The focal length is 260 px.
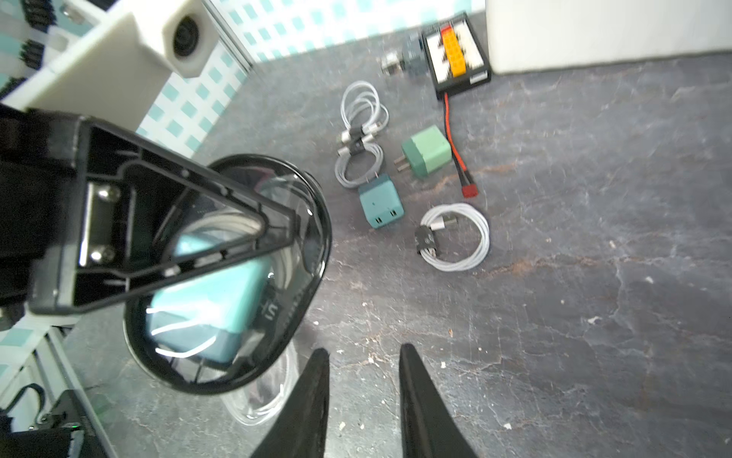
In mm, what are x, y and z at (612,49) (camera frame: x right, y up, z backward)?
(253, 159, -254)

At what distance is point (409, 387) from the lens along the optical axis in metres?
0.080

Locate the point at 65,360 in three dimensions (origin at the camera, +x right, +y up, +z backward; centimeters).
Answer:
(-51.2, -22.5, -44.5)

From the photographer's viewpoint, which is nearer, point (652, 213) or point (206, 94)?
point (652, 213)

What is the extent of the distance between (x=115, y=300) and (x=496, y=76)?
0.406 metres

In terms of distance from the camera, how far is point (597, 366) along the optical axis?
0.176 metres

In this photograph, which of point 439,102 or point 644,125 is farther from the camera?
point 439,102

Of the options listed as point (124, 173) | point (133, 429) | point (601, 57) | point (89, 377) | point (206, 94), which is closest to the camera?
point (124, 173)

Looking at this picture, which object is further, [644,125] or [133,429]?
[133,429]

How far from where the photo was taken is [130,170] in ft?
0.324

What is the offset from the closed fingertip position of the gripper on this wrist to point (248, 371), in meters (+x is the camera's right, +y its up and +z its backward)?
(-0.051, -0.012, -0.021)

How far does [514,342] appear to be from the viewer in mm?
201

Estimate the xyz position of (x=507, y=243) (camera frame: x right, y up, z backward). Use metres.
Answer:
(0.136, -0.018, -0.235)

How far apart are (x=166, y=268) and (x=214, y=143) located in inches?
22.73

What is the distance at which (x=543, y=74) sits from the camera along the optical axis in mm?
300

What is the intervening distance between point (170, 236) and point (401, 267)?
20.3 cm

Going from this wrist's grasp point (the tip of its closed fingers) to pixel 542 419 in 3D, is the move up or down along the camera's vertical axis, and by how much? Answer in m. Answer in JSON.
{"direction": "down", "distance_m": 0.076}

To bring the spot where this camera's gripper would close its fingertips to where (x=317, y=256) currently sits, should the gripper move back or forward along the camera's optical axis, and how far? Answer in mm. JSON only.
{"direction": "forward", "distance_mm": 32}

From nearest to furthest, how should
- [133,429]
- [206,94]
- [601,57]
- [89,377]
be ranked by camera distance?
[601,57], [133,429], [89,377], [206,94]

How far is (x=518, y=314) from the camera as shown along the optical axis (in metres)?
0.207

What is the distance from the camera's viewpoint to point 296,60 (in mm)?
597

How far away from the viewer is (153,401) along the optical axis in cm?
32.1

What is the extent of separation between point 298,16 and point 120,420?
2.427ft

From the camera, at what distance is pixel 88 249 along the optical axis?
9.0 cm

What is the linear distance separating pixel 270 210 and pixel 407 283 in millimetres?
178

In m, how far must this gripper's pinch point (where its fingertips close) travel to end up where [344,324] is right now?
0.177

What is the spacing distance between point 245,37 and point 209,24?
0.710 m
